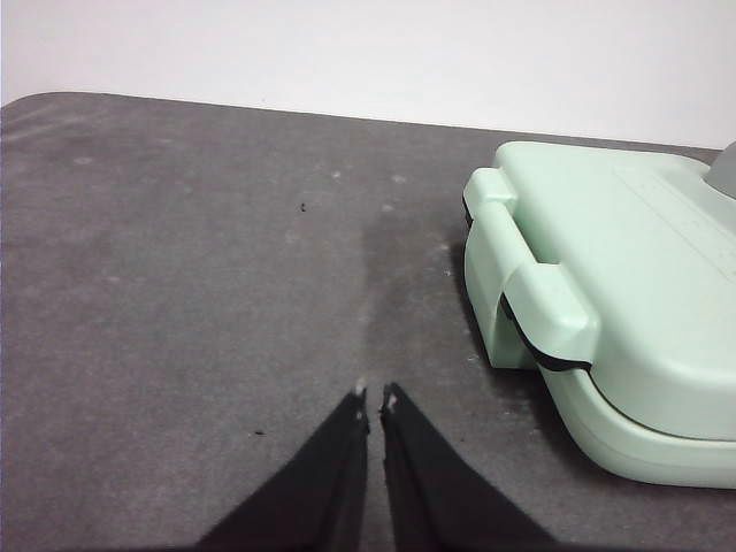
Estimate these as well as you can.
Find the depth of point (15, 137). About 52.0 centimetres from the camera.
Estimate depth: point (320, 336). Around 31.8 centimetres.
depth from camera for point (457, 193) About 51.9 centimetres.
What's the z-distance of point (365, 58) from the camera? I'd estimate 65.9 centimetres.
